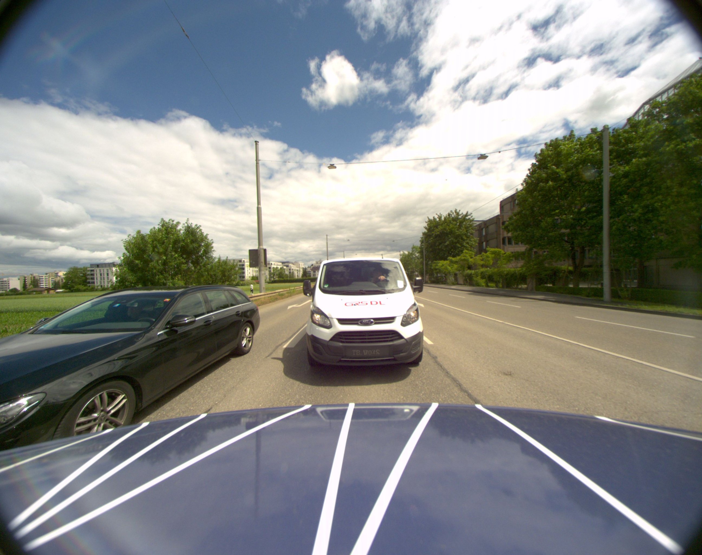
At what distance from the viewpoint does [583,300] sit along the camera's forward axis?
49.5 ft

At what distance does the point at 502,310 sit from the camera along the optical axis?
11.7 metres

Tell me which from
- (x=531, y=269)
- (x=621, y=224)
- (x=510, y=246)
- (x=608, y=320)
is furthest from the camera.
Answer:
(x=510, y=246)

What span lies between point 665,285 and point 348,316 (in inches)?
1279

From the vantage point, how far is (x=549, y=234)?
17.9m

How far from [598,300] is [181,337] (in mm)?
20786

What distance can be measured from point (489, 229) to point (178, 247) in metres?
56.3

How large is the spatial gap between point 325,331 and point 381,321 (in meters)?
0.87

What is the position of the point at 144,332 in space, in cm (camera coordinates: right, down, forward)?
(-332, 82, 393)

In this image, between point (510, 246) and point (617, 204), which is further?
point (510, 246)

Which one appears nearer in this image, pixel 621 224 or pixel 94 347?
pixel 94 347

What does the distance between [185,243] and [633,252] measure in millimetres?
23124

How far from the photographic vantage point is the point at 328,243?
50.4 meters

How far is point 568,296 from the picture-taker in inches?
648

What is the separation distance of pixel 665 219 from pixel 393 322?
626 inches

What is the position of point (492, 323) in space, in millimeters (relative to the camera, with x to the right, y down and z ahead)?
(4736, 1473, 8310)

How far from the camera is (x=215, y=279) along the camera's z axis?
1101 cm

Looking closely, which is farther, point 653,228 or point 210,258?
point 653,228

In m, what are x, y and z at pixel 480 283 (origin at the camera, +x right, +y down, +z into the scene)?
(15.70, 0.39, 30.25)

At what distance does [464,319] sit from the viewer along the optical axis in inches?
370

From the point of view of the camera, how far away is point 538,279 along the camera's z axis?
23640mm

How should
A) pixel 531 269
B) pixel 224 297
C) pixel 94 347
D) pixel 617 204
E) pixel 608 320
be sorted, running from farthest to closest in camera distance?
1. pixel 531 269
2. pixel 617 204
3. pixel 608 320
4. pixel 224 297
5. pixel 94 347

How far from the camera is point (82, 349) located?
279cm
